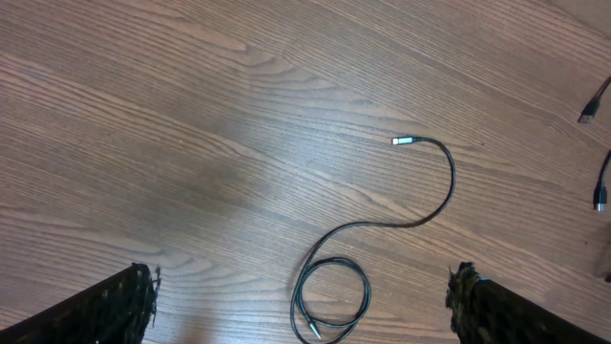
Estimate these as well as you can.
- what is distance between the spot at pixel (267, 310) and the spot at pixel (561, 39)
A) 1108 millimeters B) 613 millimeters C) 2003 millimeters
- B)
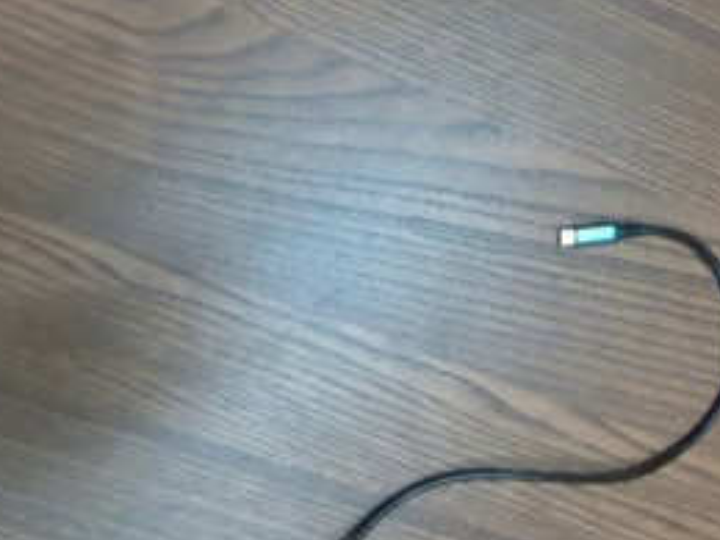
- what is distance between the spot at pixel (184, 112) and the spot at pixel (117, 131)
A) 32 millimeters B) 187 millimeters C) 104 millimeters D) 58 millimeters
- A)
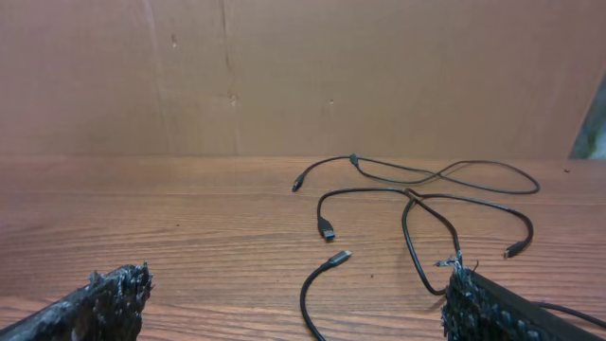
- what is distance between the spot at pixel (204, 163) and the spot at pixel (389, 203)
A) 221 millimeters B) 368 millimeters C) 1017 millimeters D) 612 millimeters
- B)
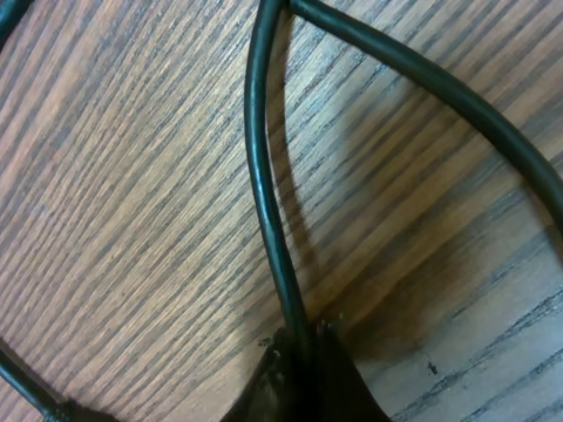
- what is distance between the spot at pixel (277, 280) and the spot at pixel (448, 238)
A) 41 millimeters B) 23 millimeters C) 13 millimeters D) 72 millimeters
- A)
